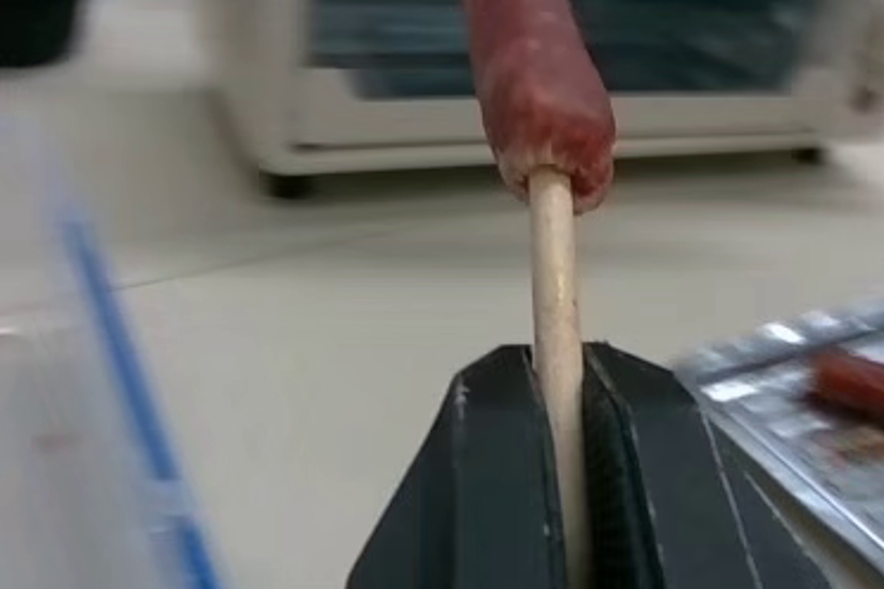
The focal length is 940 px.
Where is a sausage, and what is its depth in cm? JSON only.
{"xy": [547, 115], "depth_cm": 11.4}
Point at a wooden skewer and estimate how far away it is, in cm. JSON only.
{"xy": [552, 219], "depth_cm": 11.2}
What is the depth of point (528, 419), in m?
0.076
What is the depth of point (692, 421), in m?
0.077
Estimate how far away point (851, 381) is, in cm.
30.2
